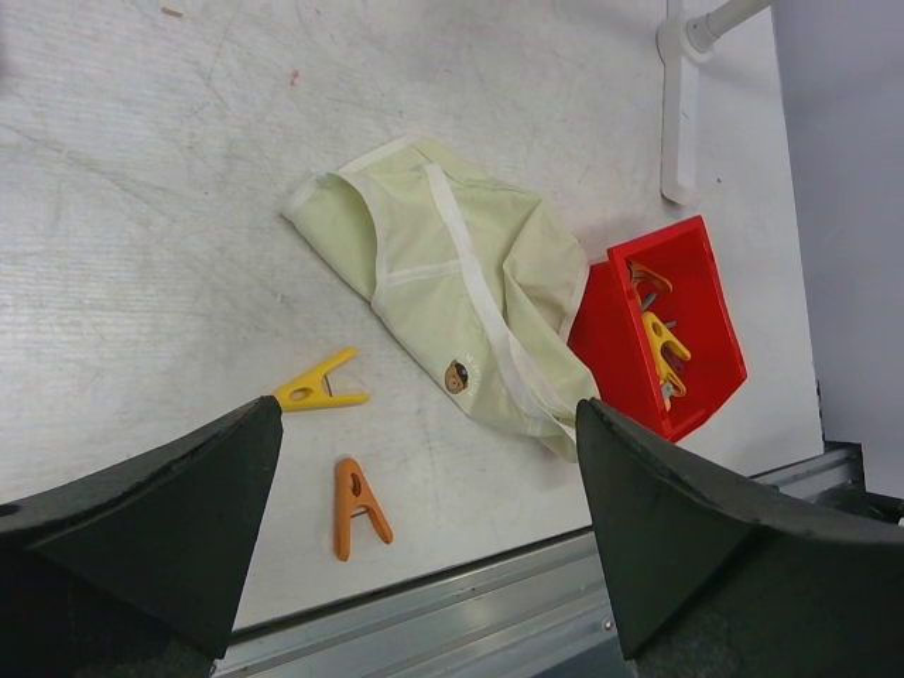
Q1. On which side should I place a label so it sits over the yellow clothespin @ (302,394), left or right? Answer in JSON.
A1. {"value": "left"}

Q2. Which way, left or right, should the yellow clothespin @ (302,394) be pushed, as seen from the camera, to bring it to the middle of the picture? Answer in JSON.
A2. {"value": "right"}

